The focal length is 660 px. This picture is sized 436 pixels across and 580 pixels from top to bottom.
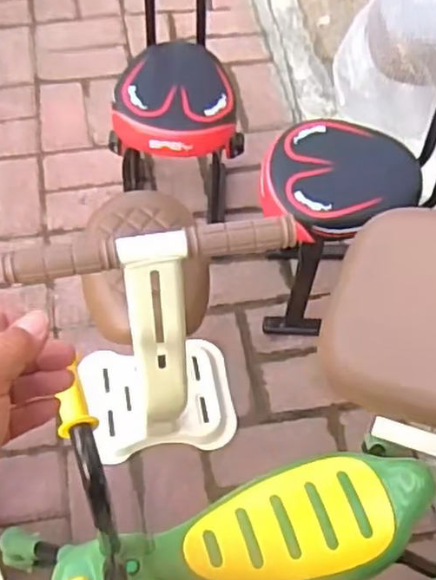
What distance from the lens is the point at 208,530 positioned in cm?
66.7

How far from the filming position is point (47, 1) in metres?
1.49

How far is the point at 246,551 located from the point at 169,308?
10.63 inches

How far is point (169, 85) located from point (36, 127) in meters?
0.45

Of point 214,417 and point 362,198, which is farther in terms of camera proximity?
point 214,417

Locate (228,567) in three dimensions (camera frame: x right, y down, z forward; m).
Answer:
(0.011, 0.280, 0.651)

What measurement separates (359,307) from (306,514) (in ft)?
0.78

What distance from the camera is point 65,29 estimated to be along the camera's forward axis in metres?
1.43

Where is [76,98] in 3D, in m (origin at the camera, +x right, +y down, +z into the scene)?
(-0.278, -0.373, 1.317)

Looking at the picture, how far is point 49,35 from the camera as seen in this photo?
1420 millimetres

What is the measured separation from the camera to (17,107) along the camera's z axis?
1.30 meters

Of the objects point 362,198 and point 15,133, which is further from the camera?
point 15,133

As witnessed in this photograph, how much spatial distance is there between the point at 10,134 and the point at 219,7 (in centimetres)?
56.4

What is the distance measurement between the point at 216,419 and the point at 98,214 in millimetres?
352

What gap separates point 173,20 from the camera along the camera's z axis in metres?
1.48

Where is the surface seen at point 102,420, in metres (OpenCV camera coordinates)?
(-0.171, 0.192, 0.956)

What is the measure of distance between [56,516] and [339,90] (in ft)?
2.66

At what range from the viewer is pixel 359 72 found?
109.8 centimetres

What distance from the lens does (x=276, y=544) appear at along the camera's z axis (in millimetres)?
668

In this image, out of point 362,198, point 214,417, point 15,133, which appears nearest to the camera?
point 362,198

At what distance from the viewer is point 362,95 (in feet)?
3.65

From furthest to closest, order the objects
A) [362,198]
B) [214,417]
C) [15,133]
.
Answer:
[15,133]
[214,417]
[362,198]
